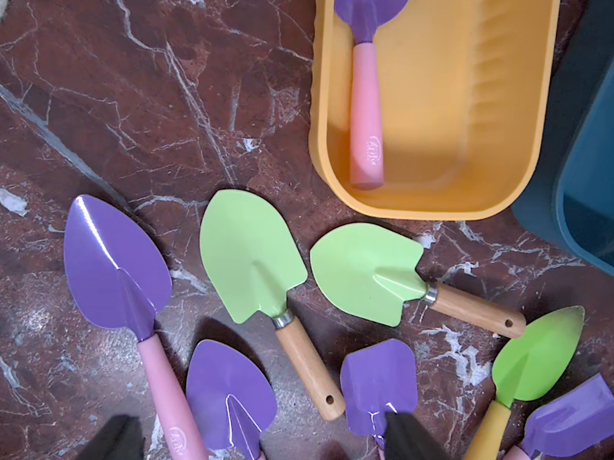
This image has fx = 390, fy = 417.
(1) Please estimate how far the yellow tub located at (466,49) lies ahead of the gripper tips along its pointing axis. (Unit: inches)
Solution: about 11 inches
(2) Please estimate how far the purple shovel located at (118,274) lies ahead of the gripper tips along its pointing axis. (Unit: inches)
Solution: about 7 inches
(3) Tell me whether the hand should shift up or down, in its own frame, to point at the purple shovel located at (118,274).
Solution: down
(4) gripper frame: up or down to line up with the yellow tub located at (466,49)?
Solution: up
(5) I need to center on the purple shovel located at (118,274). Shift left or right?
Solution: left
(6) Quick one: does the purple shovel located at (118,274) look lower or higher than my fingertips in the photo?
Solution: higher
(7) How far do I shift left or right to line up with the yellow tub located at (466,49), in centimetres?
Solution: 17 centimetres right
